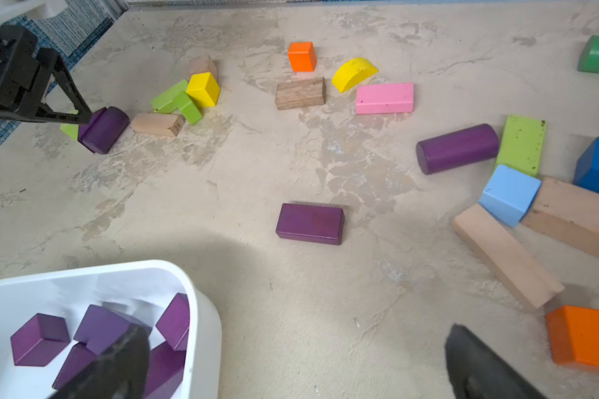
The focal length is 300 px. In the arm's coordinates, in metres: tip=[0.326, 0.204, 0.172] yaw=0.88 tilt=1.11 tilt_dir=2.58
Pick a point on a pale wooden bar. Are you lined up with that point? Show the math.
Pale wooden bar: at (157, 125)
Where the gripper would land if lowered vertically: (355, 385)
Error right in the image ≈ -0.231 m
Error up in the image ≈ 0.273 m
Image right, in the arm's axes = (cos(yaw), sin(yaw)) = (cos(0.88), sin(0.88)) = (0.637, 0.771)
Image up, in the arm's axes = (-sin(yaw), cos(yaw)) = (-0.771, 0.637)
Move = error right × image right + error up × image up = -0.231 × (0.637, 0.771) + 0.273 × (-0.771, 0.637) = (-0.358, -0.004) m
New position = tip + move = (0.326, 0.204) + (-0.358, -0.004) = (-0.032, 0.200) m
Distance to move = √((-0.358)² + (-0.004)²) = 0.358 m
Lined up (within 0.02 m)? 0.358 ≥ 0.02, so no
